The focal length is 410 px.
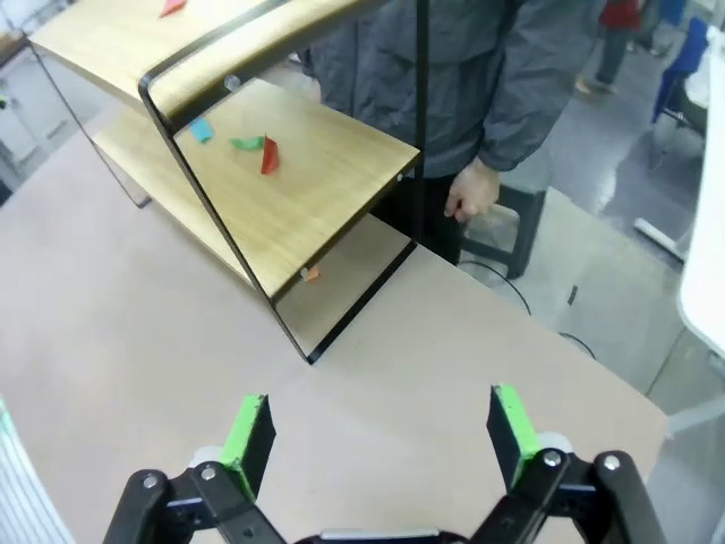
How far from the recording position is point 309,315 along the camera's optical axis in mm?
482

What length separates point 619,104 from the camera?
183.1 cm

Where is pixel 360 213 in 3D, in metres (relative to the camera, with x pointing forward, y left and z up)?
(0.352, 0.002, 0.061)

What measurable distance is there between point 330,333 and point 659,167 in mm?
1997

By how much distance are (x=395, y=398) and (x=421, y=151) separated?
0.257 m

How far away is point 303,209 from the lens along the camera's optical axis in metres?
0.352

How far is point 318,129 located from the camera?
404mm

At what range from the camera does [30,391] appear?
0.451 meters

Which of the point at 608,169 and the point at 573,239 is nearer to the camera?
the point at 573,239

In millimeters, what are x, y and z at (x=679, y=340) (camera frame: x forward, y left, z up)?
(1195, -1184, -215)

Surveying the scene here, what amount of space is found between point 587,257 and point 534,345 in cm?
116.9

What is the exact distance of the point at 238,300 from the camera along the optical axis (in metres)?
0.499

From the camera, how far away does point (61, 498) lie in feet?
1.231

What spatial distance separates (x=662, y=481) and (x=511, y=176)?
1121mm

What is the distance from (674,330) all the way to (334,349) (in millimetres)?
1423

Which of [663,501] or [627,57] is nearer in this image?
[663,501]

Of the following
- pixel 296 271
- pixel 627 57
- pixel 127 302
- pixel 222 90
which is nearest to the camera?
pixel 222 90

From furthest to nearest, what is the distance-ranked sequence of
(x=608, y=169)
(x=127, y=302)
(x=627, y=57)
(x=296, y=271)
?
(x=627, y=57) > (x=608, y=169) > (x=127, y=302) > (x=296, y=271)

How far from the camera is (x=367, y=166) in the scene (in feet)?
1.218

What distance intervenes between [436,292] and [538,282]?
1.036m

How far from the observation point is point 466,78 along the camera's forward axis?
48.4 cm

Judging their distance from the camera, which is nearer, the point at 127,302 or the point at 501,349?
the point at 501,349

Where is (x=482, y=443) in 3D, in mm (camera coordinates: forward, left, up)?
(393, -124, -168)
